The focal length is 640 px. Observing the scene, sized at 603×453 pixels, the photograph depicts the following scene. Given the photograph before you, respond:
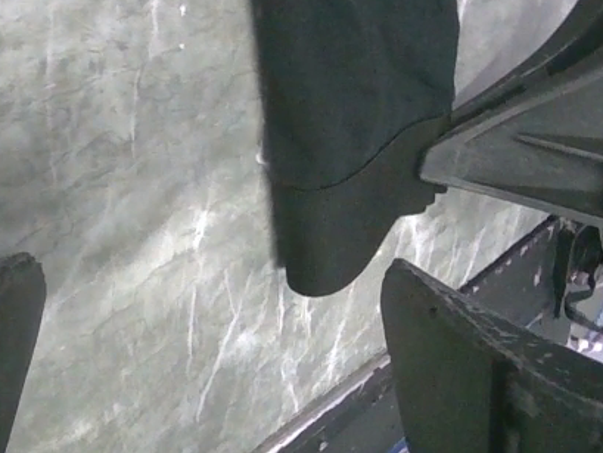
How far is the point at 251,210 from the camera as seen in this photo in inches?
7.96

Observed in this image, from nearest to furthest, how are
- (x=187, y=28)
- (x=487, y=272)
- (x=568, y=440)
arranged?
(x=568, y=440) → (x=187, y=28) → (x=487, y=272)

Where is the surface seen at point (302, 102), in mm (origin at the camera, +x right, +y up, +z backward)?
(0, 38, -193)

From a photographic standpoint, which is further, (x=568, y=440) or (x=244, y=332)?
(x=244, y=332)

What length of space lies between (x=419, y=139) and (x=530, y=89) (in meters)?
0.04

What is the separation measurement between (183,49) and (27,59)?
0.145 ft

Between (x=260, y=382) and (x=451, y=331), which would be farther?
(x=260, y=382)

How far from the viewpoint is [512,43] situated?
1.027 ft

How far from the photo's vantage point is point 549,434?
0.07 metres

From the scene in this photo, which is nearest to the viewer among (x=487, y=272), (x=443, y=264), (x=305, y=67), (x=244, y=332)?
(x=305, y=67)

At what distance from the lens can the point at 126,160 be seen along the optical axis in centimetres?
15.9

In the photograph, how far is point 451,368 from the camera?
0.337 ft

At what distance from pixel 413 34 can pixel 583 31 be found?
0.07 meters

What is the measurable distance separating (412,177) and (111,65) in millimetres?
135

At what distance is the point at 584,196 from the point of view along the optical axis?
25.3cm

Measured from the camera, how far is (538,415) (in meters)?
0.07

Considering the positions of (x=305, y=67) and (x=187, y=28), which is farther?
(x=305, y=67)

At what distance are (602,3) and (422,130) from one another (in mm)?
88

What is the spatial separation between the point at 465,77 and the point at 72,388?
0.686ft

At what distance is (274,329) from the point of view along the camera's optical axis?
0.755 ft

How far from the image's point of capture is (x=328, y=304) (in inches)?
9.96

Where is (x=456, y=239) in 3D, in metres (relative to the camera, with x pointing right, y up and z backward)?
(0.075, -0.006, -0.326)

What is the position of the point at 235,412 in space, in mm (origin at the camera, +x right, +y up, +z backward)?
(-24, -65, -227)
